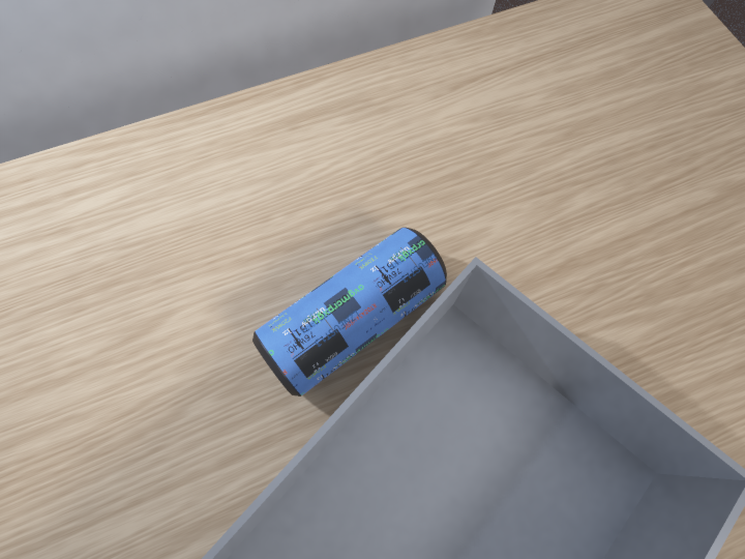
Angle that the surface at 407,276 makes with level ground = 24 degrees
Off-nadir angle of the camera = 20 degrees
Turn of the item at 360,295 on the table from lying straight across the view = 38 degrees
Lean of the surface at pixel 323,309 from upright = 80 degrees
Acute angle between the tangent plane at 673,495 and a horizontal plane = 90 degrees
